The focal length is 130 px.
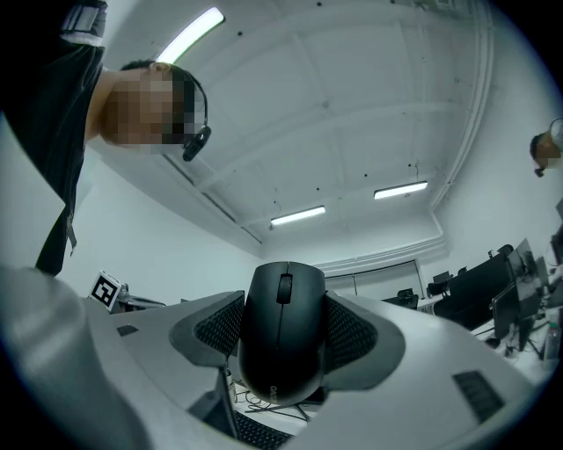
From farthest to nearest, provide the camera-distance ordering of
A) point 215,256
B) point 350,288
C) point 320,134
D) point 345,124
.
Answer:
point 350,288
point 215,256
point 320,134
point 345,124

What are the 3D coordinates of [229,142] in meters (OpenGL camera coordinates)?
(-0.973, 1.455, -2.033)

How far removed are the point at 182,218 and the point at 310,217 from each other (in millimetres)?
3074

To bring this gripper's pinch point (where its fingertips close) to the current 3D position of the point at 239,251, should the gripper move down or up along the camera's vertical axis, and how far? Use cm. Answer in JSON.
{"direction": "down", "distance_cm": 65.4}

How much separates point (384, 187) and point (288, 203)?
7.619 ft

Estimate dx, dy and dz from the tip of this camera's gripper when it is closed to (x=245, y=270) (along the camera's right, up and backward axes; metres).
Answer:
(-1.015, -1.152, -3.260)

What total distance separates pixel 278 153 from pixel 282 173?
447 millimetres

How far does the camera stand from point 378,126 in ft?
5.416

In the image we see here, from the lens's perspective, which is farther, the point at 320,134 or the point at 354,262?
the point at 354,262

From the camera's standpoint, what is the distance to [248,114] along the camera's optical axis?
5.469ft

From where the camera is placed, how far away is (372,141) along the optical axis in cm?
189.0

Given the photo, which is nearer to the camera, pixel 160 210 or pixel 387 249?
pixel 160 210

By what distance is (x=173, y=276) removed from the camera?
5.624 feet

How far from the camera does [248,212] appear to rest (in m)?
3.589

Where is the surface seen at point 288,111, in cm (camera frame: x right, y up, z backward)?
(5.7, 171.2, -163.8)

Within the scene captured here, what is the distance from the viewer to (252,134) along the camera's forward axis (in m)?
1.932

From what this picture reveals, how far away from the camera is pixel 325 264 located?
10.440ft

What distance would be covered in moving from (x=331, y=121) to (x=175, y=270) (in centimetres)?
336.5

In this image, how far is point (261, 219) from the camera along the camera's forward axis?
3510 millimetres

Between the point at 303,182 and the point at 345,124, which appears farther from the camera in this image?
the point at 303,182

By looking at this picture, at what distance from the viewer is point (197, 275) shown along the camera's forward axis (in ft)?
6.961

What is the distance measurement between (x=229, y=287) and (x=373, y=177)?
4.034 metres

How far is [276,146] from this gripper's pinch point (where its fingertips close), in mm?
2285

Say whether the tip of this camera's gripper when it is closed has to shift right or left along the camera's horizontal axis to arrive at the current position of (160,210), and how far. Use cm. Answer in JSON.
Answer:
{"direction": "left", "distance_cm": 209.6}

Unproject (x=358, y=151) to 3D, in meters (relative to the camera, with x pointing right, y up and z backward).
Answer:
(1.377, 1.368, -2.103)

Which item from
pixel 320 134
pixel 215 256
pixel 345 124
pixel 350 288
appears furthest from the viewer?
pixel 350 288

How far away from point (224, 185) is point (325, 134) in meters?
2.324
